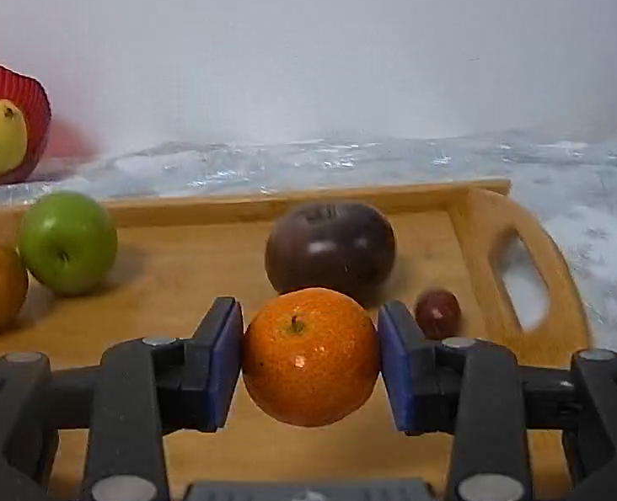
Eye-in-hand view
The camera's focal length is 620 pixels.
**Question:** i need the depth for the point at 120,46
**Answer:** The point at 120,46 is at a depth of 68.7cm.

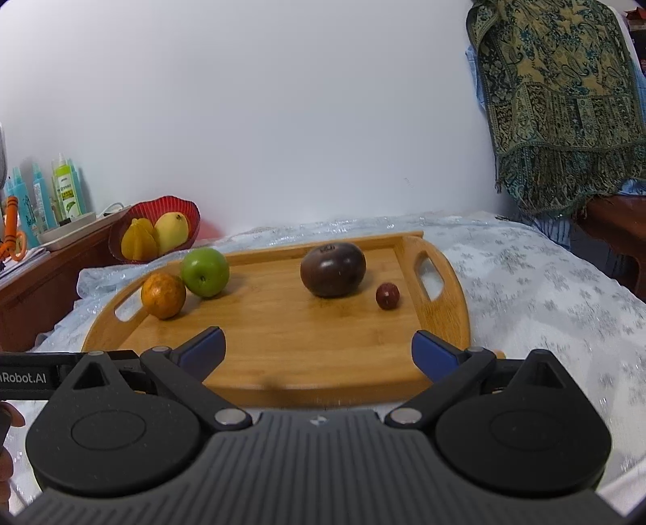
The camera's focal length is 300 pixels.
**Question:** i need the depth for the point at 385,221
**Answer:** The point at 385,221 is at a depth of 56.7cm.

